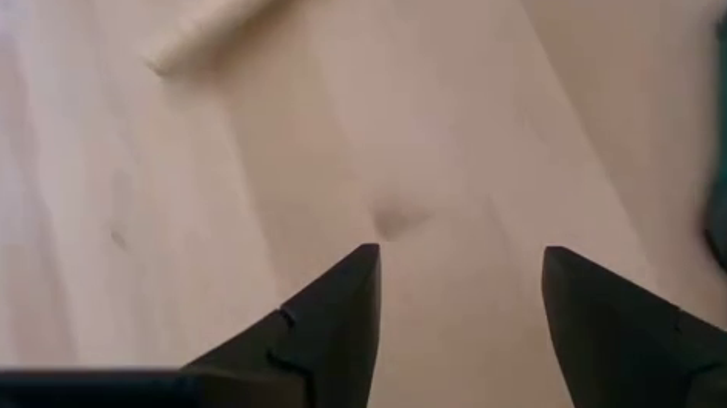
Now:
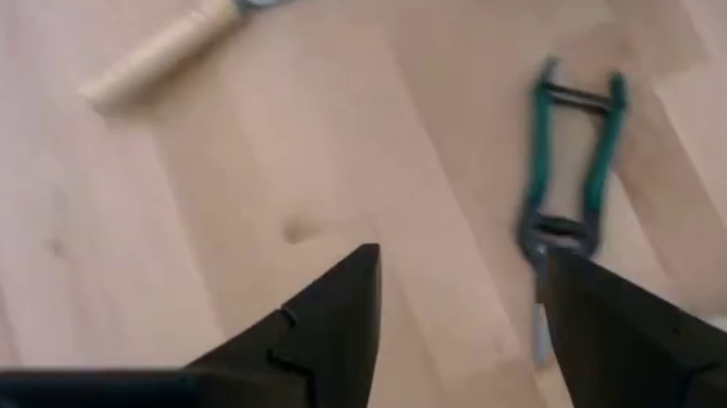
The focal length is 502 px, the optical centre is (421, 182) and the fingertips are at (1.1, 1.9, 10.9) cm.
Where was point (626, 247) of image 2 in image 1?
out of view
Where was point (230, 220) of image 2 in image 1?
[309, 208]
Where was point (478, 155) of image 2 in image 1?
[642, 120]
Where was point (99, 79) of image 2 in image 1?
[161, 38]
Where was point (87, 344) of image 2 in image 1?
[148, 349]
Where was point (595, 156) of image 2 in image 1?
out of view
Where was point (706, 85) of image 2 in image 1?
out of view
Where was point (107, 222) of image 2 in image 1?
[170, 209]
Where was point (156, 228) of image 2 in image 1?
[224, 217]
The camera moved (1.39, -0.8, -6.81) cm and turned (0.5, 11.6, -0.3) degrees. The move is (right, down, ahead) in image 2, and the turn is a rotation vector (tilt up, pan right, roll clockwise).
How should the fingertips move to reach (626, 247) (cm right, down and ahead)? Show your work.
In image 1: out of view, so can't triangulate
Depth by eye ≈ 27.4 cm
Right of the camera = (x - centre x) * depth / focal length = (626 - 421) * 27.4 / 502 = 11.2 cm
Down from the camera = (y - centre y) * depth / focal length = (247 - 182) * 27.4 / 502 = 3.5 cm
Offset = (right, down, depth) - fingertips = (11.2, 3.5, 27.4) - (1.1, 1.9, 10.9) = (10.1, 1.6, 16.5) cm
Between the fingers? no
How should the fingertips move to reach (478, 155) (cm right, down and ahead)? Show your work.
In image 1: (642, 120)
Lens distortion: small
Without the rotation = (642, 120) rotated by (-0.5, -11.6, 0.3) degrees = (529, 129)
Shift in x = 529 - 478 = 51 px
Pixels from centre = 529 - 421 = 108 px
Depth = (focal length * move right - pixels from centre * move ahead) / shift = (502 * 1.39 - 108 * (-6.81)) / 51 = (697.78 - (-735.48)) / 51 = 1433.26 / 51 = 28.1 cm
Right of the camera = (x - centre x) * depth / focal length = (478 - 421) * 28.1 / 502 = 3.2 cm
Down from the camera = (y - centre y) * depth / focal length = (155 - 182) * 28.1 / 502 = -1.5 cm
Offset = (right, down, depth) - fingertips = (3.2, -1.5, 28.1) - (1.1, 1.9, 10.9) = (2.1, -3.4, 17.2) cm
Between the fingers? no
